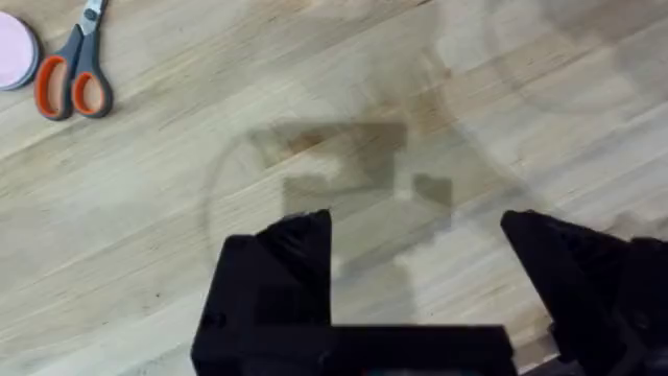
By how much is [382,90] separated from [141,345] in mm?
406

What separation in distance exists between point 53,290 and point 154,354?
0.444ft

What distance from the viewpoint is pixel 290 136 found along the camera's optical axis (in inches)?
17.02

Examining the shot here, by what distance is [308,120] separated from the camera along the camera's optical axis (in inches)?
16.98

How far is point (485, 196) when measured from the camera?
44.7cm

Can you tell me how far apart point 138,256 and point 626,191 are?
22.74 inches

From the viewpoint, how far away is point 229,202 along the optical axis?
43.5cm

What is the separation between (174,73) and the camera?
16.66 inches

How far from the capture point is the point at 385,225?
444 mm

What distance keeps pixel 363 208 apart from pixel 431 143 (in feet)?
0.356

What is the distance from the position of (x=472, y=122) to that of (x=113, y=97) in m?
0.406

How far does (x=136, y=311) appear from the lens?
0.439m

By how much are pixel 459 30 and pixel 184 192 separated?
363 mm

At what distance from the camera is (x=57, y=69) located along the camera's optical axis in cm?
41.2

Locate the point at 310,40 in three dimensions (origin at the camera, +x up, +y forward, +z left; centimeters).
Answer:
(17.0, 42.6, 2.3)

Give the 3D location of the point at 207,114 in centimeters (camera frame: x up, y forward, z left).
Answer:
(8.7, 42.7, 13.9)

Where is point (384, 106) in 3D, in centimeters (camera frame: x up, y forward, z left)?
(9.8, 43.5, -6.1)

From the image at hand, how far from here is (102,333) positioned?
439mm
